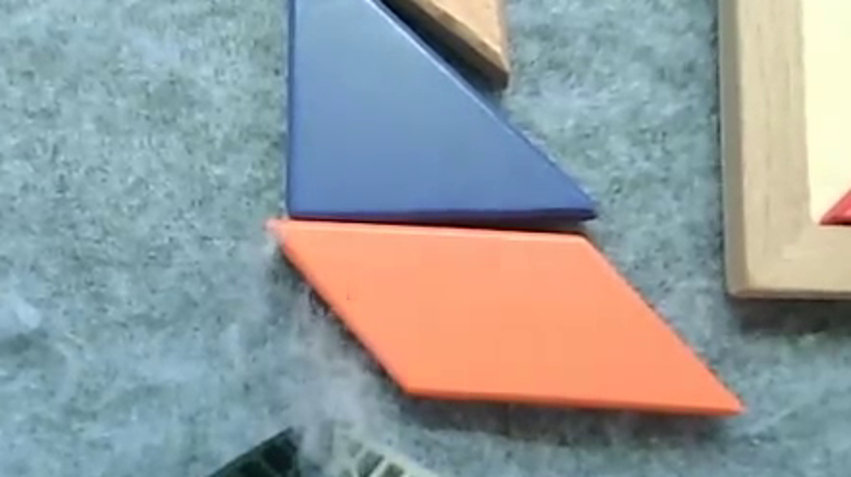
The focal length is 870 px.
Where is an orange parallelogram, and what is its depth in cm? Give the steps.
Pixel: (468, 314)
Edges: (500, 400), (510, 231)
Size in pixels = sqrt((510 - 500)^2 + (400 - 231)^2) = 169 px
Physical size ≈ 2.5 cm
Depth = focal length * physical size / size in pixels = 870 * 2.5 / 169 = 12.9 cm
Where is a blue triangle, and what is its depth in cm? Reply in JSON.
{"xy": [397, 141], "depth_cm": 13.0}
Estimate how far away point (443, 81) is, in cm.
13.0
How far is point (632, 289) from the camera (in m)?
0.125
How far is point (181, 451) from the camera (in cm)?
13.5
